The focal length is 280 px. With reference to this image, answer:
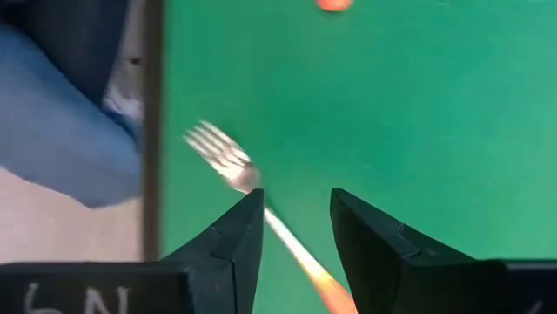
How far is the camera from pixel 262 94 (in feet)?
0.615

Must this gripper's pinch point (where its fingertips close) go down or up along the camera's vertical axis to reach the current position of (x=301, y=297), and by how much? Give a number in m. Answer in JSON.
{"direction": "down", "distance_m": 0.084}

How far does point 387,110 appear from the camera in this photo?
0.179m

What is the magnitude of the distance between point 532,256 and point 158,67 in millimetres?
276

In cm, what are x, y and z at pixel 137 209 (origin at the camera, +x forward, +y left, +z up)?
(21.3, 10.6, -4.0)

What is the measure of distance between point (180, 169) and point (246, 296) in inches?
5.80

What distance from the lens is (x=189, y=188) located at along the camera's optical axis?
0.670 feet

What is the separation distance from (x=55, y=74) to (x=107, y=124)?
0.053m

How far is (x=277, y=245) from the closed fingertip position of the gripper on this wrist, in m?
0.103

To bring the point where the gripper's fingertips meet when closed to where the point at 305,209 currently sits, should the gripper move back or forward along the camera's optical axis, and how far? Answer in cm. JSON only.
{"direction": "forward", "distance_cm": 8.6}

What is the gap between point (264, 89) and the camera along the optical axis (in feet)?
0.613

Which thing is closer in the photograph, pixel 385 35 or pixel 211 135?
pixel 385 35

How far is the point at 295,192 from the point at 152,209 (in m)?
0.108

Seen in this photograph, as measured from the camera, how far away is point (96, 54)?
0.200m

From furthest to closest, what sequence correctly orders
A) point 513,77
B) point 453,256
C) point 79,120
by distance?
point 79,120, point 513,77, point 453,256

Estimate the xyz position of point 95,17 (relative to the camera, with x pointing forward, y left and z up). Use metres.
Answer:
(0.196, 0.127, 0.097)

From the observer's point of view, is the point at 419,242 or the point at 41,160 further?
the point at 41,160

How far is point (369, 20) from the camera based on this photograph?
0.566 ft

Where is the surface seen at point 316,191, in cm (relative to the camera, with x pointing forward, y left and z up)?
(19.2, -2.6, -2.4)

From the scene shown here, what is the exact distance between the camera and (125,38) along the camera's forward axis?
0.195m

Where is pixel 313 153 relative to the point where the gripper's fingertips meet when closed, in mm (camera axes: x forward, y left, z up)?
(79, -14, 21)

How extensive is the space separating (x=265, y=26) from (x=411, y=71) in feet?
0.315

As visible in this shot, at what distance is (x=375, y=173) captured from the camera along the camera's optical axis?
0.185m

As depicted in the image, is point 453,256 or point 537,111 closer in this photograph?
point 453,256

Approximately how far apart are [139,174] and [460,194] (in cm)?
22.1

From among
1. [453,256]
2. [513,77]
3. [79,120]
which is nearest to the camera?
[453,256]

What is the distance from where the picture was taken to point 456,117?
17.4 cm
